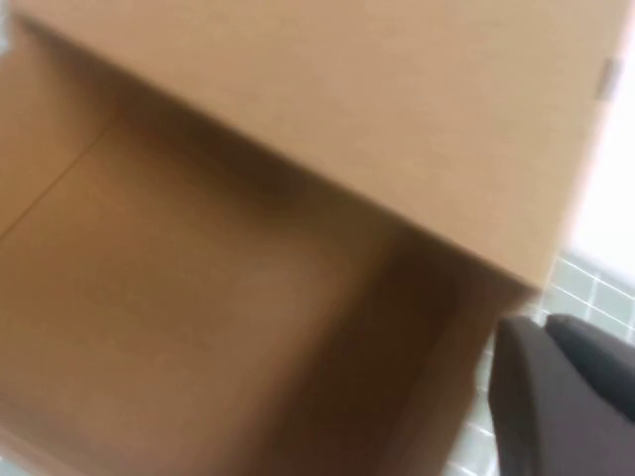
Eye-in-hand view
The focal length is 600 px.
Which one is more distant from the lens: the spot at (564, 336) or the spot at (584, 246)? -> Farther: the spot at (584, 246)
From the spot at (564, 336), how far is the spot at (558, 439)? -> About 4.1 cm, straight-line.
Let me know how far beyond the spot at (563, 378) the spot at (485, 462) sits along the viewing direction. -> 43.7 cm.
Determine whether the spot at (624, 392) is positioned farther from the camera than the spot at (613, 308). Yes or no? -> no
Tell me if the spot at (558, 439) is nearer to the camera than 2.8 cm. Yes or no? -> no
